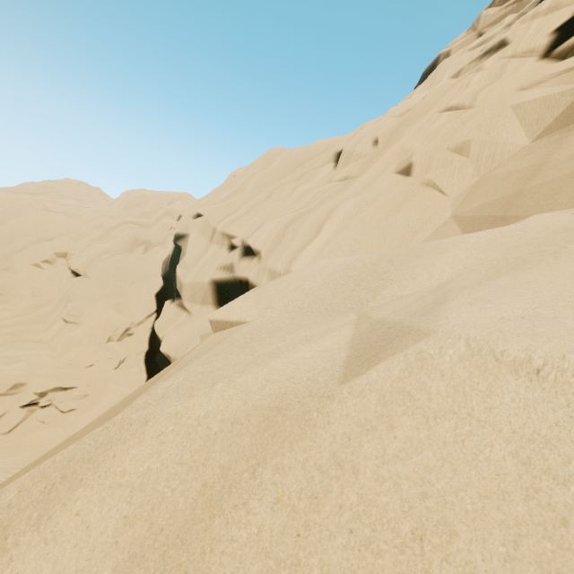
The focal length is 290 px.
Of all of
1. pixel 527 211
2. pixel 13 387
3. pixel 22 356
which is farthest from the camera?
pixel 22 356

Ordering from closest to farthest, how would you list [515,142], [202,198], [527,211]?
[527,211] → [515,142] → [202,198]

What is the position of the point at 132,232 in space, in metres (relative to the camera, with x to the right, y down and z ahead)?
(-10.01, -3.51, 18.58)

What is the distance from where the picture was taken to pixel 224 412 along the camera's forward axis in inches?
32.4

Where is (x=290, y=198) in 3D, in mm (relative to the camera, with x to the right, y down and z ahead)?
(89, -2506, 8141)

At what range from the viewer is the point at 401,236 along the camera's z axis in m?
4.81

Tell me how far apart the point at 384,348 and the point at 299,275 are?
142cm

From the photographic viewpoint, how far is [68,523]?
2.27 feet

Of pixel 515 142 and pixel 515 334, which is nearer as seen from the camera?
pixel 515 334

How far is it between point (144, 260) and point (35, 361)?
7.49 m

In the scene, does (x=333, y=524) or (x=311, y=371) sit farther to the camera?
(x=311, y=371)

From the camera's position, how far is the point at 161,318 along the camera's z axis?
8883mm

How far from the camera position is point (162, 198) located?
21.0m

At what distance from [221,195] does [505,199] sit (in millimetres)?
8716

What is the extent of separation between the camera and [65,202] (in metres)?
20.8

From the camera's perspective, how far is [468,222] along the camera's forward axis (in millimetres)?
4148

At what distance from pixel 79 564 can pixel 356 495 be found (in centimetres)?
62

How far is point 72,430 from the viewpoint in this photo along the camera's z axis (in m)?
14.5

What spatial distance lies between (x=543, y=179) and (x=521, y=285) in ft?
12.0

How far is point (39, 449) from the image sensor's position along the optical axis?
44.4ft

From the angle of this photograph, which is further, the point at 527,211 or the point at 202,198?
the point at 202,198

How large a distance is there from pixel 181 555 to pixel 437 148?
6.83m

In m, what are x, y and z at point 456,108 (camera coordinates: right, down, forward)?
(3.90, -4.10, 6.62)
